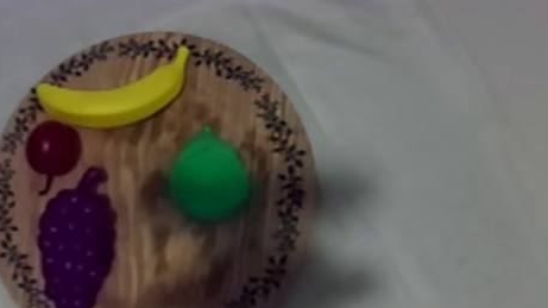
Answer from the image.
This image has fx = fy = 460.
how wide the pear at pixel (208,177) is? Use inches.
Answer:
That'd be about 2.6 inches.
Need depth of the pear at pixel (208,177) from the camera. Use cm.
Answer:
Approximately 34.1 centimetres.
